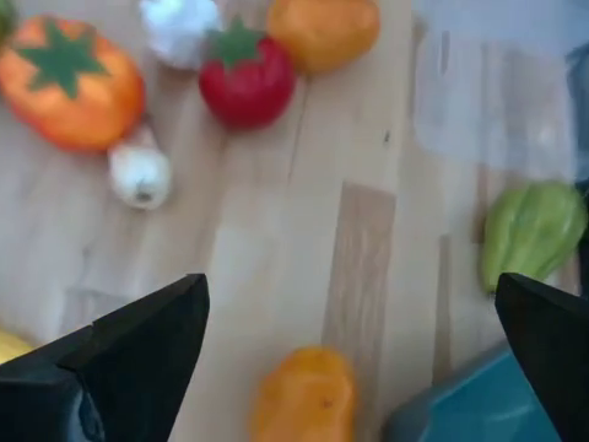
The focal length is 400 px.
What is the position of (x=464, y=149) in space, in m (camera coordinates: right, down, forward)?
(0.156, -0.066, 0.355)

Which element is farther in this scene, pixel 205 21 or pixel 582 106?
pixel 582 106

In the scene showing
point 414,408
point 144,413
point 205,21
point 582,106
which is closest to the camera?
point 144,413

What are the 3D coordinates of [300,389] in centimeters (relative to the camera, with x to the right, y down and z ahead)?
(0.3, 9.6, 22.3)

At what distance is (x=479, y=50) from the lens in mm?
390

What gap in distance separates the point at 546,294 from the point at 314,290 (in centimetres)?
21.4

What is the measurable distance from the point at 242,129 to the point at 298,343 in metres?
0.167

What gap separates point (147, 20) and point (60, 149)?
0.106 m

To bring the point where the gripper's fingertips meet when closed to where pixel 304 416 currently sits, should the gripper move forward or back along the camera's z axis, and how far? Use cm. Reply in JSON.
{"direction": "forward", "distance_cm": 10.8}

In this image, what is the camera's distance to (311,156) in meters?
0.321

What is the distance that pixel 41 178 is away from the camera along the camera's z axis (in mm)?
275

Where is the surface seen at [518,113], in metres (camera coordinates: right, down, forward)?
(0.222, -0.106, 0.381)

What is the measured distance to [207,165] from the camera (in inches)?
11.86

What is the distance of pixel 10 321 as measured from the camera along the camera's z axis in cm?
25.0

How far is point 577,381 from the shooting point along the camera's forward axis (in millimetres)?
75

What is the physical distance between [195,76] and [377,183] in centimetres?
16.8

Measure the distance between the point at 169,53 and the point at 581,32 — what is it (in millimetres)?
408

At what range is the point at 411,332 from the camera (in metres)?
0.300

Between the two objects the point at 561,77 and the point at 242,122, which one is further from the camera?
the point at 561,77

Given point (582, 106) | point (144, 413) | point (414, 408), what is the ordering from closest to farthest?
point (144, 413)
point (414, 408)
point (582, 106)

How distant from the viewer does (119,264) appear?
0.271 meters

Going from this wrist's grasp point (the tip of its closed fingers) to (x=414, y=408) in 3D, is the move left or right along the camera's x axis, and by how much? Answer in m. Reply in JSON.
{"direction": "right", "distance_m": 0.064}

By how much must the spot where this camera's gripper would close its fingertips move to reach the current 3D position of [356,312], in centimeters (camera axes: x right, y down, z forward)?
(3.0, 4.8, 18.7)

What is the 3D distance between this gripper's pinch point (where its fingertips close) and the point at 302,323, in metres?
0.185

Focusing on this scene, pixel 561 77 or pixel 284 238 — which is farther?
pixel 561 77

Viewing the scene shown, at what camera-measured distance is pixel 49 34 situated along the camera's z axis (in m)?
0.235

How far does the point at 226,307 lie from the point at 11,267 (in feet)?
0.445
